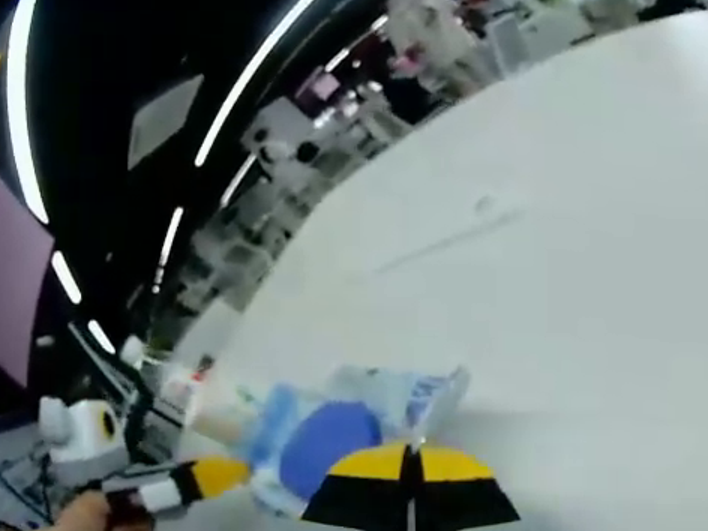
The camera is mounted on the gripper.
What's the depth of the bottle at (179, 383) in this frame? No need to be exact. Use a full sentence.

The bottle at (179, 383) appears at a camera distance of 302 millimetres.

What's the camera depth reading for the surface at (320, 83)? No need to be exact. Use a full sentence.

The distance between the lens and the surface at (320, 83) is 3066 millimetres.

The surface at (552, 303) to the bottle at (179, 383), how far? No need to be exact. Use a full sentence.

The distance separating the surface at (552, 303) and the bottle at (179, 383) is roughly 361 millimetres.

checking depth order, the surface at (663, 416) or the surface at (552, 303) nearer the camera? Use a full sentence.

The surface at (663, 416) and the surface at (552, 303) differ in depth, and the closer of them is the surface at (663, 416).

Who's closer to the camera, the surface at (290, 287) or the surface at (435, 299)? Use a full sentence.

Between the surface at (290, 287) and the surface at (435, 299), the one more in the foreground is the surface at (435, 299).

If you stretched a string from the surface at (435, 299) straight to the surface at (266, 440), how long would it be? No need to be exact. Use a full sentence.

Taking depth into account, the surface at (435, 299) and the surface at (266, 440) are 188 millimetres apart.

